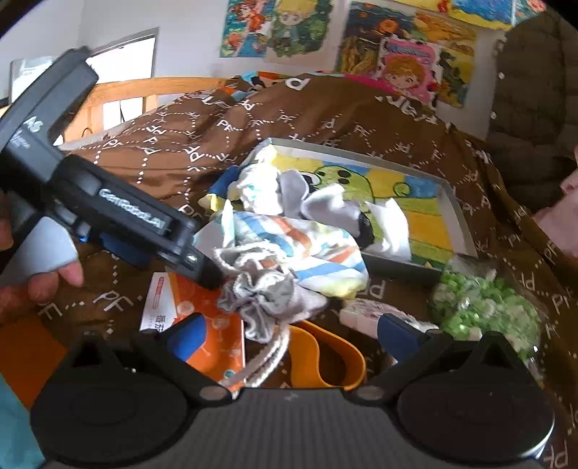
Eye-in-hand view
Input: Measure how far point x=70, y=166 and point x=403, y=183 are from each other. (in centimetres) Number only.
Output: 47.5
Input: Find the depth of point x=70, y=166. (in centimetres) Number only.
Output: 8.8
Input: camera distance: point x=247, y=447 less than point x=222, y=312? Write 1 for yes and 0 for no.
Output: 1
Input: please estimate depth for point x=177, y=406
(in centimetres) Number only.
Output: 4.8
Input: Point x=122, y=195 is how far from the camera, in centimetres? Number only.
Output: 10.1
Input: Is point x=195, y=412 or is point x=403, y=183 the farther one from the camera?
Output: point x=403, y=183
